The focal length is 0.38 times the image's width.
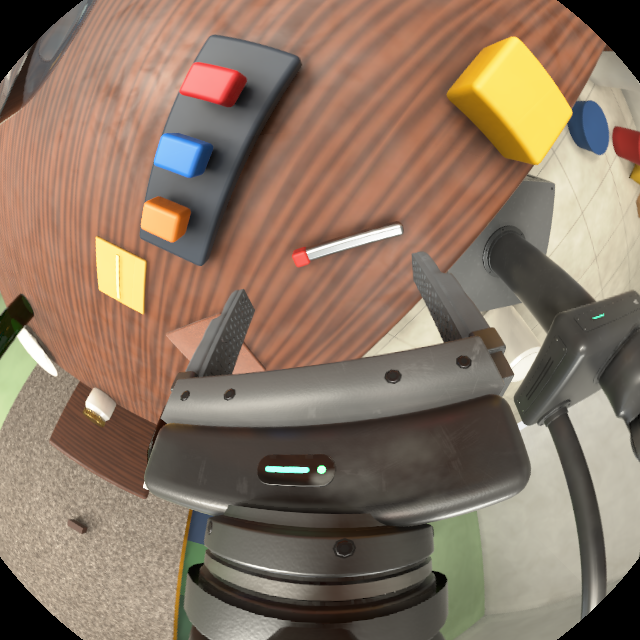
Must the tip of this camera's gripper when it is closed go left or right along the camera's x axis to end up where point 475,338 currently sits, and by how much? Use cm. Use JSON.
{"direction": "right", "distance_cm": 4.2}

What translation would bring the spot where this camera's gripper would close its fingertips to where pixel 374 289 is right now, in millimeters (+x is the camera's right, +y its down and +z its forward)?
(50, -7, 84)

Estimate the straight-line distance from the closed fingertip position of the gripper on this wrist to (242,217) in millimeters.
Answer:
106

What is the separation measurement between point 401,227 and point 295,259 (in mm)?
95

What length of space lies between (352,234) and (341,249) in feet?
0.05

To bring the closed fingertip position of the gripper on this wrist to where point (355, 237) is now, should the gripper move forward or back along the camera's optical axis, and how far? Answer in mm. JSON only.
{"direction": "forward", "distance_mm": 38}

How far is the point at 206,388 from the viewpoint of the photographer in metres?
0.07

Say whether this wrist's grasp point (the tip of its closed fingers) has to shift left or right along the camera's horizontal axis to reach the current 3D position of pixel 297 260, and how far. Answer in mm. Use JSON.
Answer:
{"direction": "left", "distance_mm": 24}

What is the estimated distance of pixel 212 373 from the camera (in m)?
0.11

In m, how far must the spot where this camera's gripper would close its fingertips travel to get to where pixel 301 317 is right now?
0.12

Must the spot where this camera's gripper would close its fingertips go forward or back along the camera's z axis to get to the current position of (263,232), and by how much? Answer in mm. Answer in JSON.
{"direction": "forward", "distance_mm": 49}

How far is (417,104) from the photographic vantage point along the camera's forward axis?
12.1 cm

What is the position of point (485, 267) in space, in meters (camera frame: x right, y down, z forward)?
(0.555, -0.176, 0.659)

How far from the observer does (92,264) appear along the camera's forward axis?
216mm

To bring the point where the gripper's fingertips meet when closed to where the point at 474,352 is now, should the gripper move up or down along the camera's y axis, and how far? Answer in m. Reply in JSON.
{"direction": "down", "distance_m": 0.033}

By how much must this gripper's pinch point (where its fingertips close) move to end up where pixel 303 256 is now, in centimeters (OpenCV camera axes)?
(-1.9, -3.1, 4.9)

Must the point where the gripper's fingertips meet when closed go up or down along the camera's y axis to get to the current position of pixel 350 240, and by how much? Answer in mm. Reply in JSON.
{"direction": "up", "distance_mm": 43}

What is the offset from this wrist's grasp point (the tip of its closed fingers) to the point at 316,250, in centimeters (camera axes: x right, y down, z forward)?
(-0.8, -3.5, 4.7)

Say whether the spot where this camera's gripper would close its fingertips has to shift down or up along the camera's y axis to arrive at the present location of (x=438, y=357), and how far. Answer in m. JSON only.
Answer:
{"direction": "down", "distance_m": 0.035}
